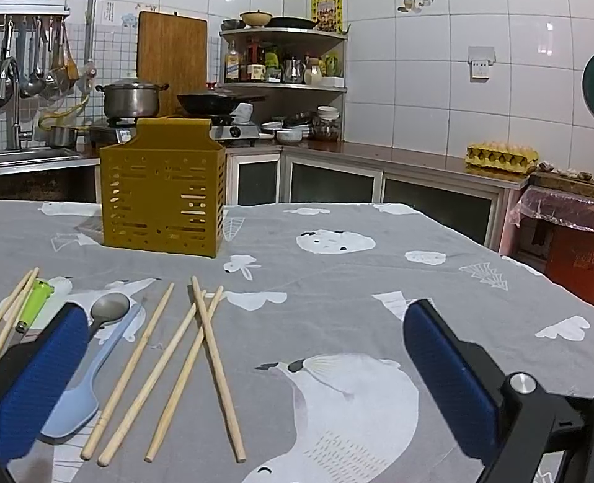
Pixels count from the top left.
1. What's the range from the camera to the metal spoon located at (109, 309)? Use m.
approximately 0.304 metres
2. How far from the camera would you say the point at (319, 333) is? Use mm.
approximately 321 millimetres
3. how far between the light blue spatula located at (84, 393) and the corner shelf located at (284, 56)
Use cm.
approximately 229.4 centimetres
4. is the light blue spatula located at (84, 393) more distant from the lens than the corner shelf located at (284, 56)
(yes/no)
no
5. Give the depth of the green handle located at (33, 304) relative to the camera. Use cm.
approximately 28.6 centimetres
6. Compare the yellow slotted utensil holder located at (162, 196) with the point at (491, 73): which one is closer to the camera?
the yellow slotted utensil holder located at (162, 196)
